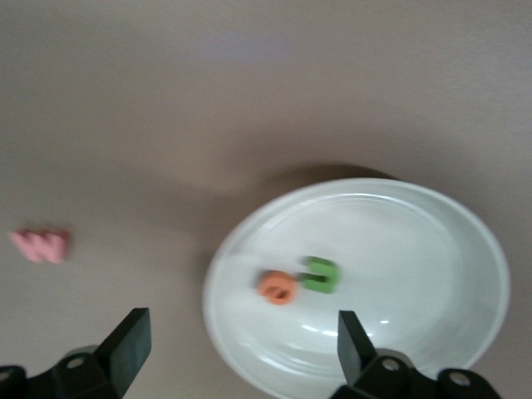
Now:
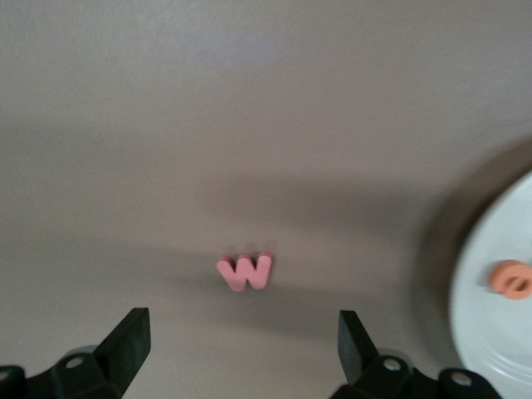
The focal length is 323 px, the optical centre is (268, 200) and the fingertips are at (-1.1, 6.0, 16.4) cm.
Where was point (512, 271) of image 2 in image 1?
[273, 281]
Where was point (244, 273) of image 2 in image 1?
[40, 246]
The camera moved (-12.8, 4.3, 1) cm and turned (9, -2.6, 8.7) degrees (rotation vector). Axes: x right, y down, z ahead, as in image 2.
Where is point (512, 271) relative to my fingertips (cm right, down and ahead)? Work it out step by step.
Same point in image 1: (273, 281)
Lens distortion: small
Corrected for the turn = (273, 281) rotated by (-9, 2.6, -8.7) degrees = (305, 335)
Shift in x = 305 − 512 = -207 px
Pixels from centre = 305 − 268 = 37 px
Depth = (focal length × move right − pixels from centre × move ahead) ÷ shift = (323 × (-12.8) − 37 × 1) ÷ (-207) = (-4134.4 − 37) ÷ (-207) = -4171.4 ÷ (-207) = 20.2 cm
Right of the camera ≈ 15.5 cm
Down from the camera ≈ 4.5 cm
From the fingertips = (right, down, depth) − fingertips = (15.5, 4.5, 20.2) − (-1.1, 6.0, 16.4) = (16.6, -1.5, 3.8) cm
Between the fingers? no
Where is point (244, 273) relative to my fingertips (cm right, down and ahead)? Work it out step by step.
Same point in image 1: (40, 246)
Lens distortion: small
Corrected for the turn = (40, 246) rotated by (-9, 2.6, -8.7) degrees = (65, 331)
Shift in x = 65 − 244 = -179 px
Pixels from centre = 65 − 268 = -203 px
Depth = (focal length × move right − pixels from centre × move ahead) ÷ shift = (323 × (-12.8) − (-203) × 1) ÷ (-179) = (-4134.4 − (-203)) ÷ (-179) = -3931.4 ÷ (-179) = 22.0 cm
Right of the camera = (x − centre x) × depth ÷ focal length = (244 − 268) × 22.0 ÷ 323 = -1.6 cm
Down from the camera = (y − centre y) × depth ÷ focal length = (273 − 200) × 22.0 ÷ 323 = 5.0 cm
From the fingertips = (right, down, depth) − fingertips = (-1.6, 5.0, 22.0) − (-1.1, 6.0, 16.4) = (-0.5, -1.0, 5.6) cm
Between the fingers? no
